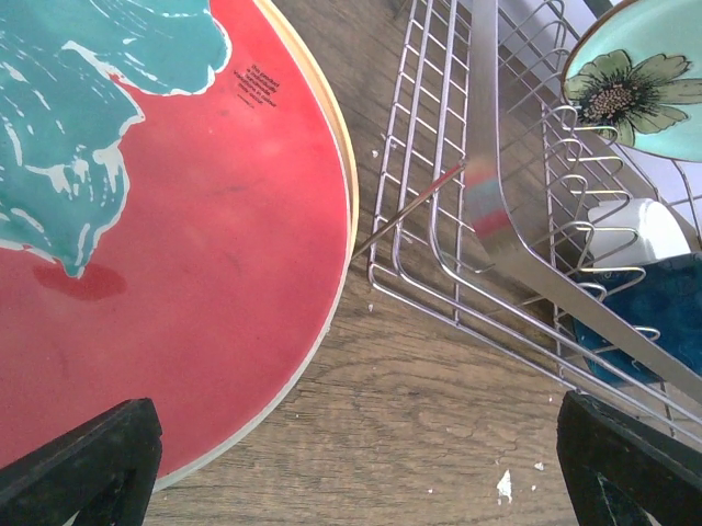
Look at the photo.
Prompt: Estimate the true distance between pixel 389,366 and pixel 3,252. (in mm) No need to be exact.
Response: 178 millimeters

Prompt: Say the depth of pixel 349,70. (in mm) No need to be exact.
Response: 293 millimeters

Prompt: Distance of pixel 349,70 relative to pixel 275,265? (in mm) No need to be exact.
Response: 189 millimeters

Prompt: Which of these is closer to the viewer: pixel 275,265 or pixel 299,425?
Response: pixel 275,265

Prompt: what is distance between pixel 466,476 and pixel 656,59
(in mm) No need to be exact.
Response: 269 millimeters

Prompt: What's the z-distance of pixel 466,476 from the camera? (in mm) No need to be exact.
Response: 249 millimeters

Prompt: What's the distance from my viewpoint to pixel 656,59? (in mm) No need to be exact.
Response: 250 millimeters

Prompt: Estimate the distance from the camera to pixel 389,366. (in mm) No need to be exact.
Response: 238 millimeters

